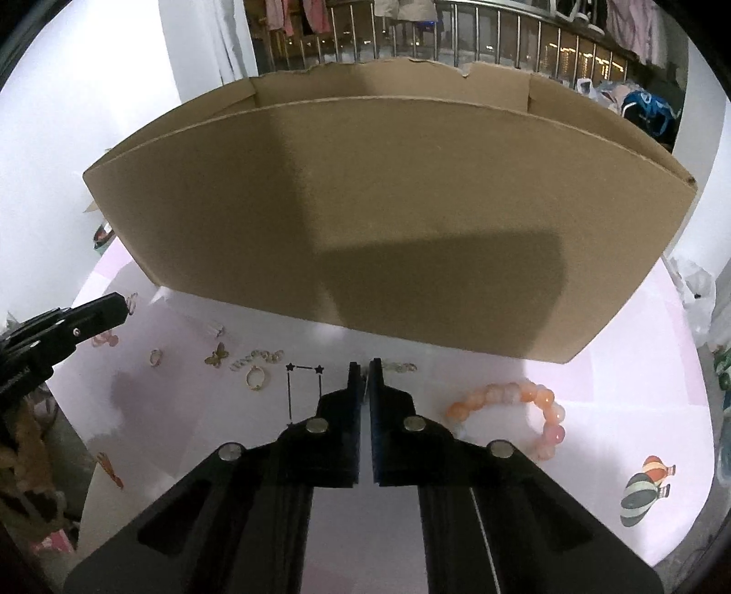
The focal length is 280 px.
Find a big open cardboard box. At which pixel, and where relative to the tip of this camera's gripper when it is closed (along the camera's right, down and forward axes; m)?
(388, 218), offset (0.007, -0.062, -0.047)

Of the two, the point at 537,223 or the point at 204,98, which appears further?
the point at 204,98

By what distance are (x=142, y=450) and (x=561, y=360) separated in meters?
0.243

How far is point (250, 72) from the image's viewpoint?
3.073 ft

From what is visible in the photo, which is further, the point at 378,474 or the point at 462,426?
the point at 462,426

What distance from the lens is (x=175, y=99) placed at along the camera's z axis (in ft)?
2.492

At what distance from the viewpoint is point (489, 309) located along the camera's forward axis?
10.4 centimetres

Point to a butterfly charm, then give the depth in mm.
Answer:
[218, 355], 149 mm

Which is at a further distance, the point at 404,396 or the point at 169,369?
the point at 169,369

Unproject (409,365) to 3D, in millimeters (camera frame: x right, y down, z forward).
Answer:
(24, 31, 137)

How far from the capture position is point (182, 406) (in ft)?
0.426

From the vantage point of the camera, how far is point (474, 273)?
0.090 metres

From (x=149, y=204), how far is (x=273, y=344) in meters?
0.103

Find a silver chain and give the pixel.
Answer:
(402, 365)

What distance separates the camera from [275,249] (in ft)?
0.358

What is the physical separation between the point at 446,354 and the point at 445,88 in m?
0.233

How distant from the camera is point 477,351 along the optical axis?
0.444 feet

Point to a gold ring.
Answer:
[254, 380]

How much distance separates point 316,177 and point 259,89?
0.274 m

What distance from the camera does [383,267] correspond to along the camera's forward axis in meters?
0.101

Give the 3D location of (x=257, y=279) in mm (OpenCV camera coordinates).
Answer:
(-52, -12, 134)
